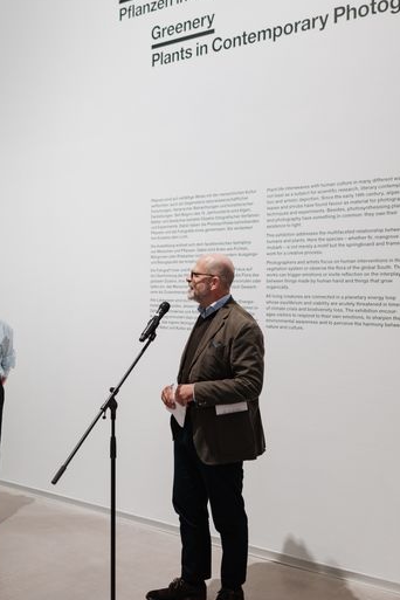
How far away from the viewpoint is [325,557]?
377 cm

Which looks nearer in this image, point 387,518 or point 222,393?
point 222,393

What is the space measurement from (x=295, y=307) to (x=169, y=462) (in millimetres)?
1320

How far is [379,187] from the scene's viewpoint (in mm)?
3587

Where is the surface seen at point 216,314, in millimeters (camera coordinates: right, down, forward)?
(74, 61, 3217)

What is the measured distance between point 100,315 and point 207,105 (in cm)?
155

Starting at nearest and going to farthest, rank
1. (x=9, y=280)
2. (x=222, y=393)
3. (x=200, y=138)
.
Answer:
(x=222, y=393)
(x=200, y=138)
(x=9, y=280)

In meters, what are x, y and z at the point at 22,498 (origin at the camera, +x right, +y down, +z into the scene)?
(-1.25, 1.41, 5.21)

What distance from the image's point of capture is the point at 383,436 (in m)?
3.59

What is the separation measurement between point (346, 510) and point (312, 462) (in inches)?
11.4

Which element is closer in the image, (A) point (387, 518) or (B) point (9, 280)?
(A) point (387, 518)

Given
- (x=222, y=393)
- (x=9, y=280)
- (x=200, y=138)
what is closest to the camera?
(x=222, y=393)

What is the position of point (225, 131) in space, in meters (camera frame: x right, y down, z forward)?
(0.14, -0.97, 4.19)

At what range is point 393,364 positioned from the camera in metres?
3.55

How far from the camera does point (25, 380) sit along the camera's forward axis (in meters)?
5.37

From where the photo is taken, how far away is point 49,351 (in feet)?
17.1

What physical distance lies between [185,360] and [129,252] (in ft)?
5.18

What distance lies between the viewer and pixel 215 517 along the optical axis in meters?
3.23

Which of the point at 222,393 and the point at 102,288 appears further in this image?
the point at 102,288

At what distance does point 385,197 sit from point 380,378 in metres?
0.89

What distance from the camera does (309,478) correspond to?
3844 millimetres

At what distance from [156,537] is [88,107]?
9.25 ft

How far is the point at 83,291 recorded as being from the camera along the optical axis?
16.3ft
